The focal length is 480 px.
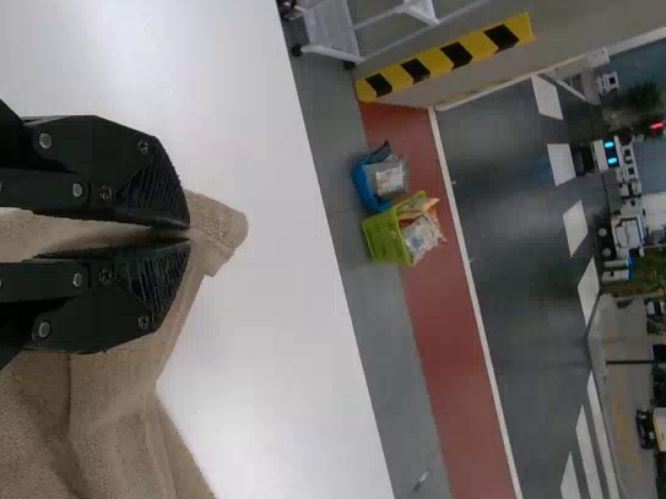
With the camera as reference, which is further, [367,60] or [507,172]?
[507,172]

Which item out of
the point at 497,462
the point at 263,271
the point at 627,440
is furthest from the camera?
the point at 627,440

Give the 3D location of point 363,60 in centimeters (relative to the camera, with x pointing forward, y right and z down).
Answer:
(212.5, 13.8, -84.8)

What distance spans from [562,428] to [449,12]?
12.720 ft

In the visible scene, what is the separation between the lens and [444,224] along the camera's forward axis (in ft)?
9.295

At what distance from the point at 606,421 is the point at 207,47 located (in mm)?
6941

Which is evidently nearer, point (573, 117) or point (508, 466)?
point (508, 466)

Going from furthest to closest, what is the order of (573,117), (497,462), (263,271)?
(573,117)
(497,462)
(263,271)

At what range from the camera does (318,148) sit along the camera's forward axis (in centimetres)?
190.5

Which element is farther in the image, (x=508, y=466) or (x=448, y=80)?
(x=508, y=466)

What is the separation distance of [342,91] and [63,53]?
6.320 feet

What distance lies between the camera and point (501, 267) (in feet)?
11.754

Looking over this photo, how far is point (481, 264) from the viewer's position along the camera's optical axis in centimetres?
324.2

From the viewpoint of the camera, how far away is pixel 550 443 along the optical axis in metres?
3.903

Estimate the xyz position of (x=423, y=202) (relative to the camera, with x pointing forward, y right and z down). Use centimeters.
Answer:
(202.1, 38.4, -19.7)

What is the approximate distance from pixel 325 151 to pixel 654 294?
753.1 cm

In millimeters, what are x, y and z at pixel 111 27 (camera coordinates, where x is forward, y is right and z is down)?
(336, -156, -156)

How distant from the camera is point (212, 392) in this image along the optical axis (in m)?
0.360

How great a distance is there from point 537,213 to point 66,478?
513.5cm

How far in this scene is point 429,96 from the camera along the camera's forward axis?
2.513m

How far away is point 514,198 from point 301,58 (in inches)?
115.42

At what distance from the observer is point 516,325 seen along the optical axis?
3.692 meters

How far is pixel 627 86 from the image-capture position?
39.777 feet
